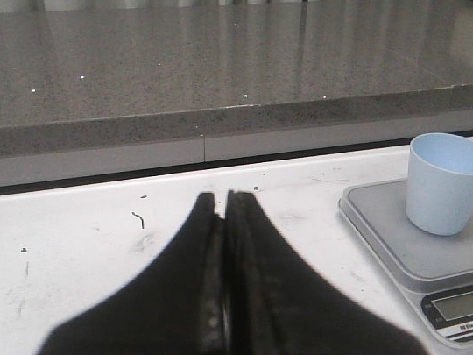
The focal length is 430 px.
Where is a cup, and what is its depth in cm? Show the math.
Pixel: (447, 181)
Opposite edges: (444, 236), (455, 135)
Span in the image = √((455 − 444)² + (236 − 135)²) = 102 px
Physical span ≈ 10.2 cm
Depth = focal length × physical span / span in the image = 430 × 10.2 / 102 = 43.0 cm
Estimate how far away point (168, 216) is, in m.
0.519
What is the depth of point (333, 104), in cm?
60.6
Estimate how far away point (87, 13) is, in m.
1.062
